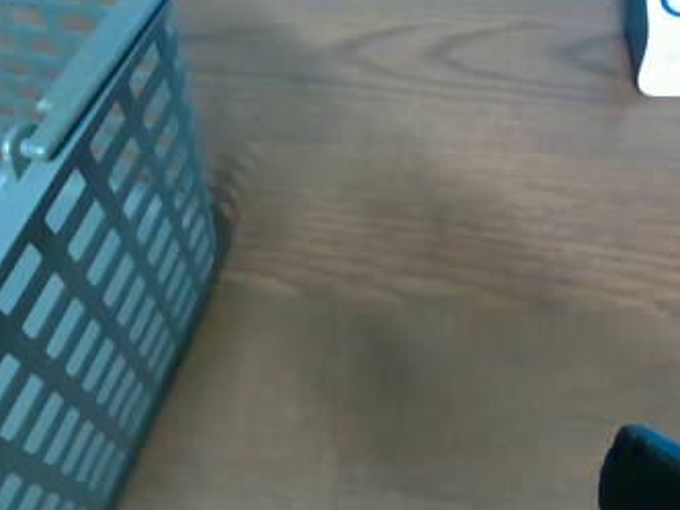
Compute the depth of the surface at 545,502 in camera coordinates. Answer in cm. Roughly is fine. about 41 centimeters
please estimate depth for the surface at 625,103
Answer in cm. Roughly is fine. about 56 centimeters
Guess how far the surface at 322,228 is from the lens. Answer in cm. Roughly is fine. about 52 centimeters
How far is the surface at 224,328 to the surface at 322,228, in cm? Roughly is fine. about 11 centimeters
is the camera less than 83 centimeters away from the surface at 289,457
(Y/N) Y
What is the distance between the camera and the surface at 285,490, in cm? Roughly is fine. about 42 centimeters
